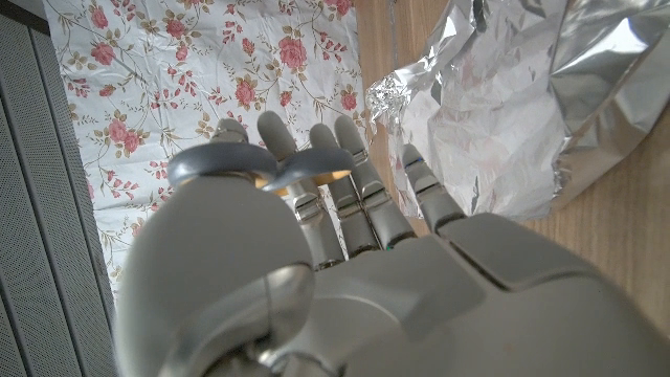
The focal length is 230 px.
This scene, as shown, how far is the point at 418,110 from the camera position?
36.2 centimetres

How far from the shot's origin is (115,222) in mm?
693

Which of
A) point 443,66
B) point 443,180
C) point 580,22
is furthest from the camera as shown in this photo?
point 443,180

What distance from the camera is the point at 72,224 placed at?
4.044 ft

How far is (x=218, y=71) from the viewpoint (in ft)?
2.228

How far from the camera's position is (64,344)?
46.35 inches

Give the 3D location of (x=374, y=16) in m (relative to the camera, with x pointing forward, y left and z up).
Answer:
(0.532, -0.101, 0.374)

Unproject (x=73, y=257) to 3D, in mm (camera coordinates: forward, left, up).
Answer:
(1218, 1335, -300)

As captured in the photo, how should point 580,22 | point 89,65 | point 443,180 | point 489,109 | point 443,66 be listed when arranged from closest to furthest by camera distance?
point 580,22 → point 489,109 → point 443,66 → point 443,180 → point 89,65

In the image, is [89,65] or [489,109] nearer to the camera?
[489,109]

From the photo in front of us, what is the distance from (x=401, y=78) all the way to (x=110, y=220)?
86.3 centimetres

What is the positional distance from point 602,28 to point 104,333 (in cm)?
197.8

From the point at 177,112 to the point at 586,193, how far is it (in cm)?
84.5

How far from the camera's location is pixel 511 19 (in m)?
0.203

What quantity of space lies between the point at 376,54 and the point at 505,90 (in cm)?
40.2

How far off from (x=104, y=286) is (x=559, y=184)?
1.884 meters

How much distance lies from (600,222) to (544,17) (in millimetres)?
143

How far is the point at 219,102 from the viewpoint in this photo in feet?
2.264

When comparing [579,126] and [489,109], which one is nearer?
[579,126]

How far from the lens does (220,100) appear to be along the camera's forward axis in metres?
0.690

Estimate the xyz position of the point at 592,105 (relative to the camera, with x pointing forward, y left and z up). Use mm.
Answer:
(118, -133, 42)

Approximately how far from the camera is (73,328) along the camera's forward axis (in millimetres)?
1206

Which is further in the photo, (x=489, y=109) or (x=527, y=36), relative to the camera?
(x=489, y=109)
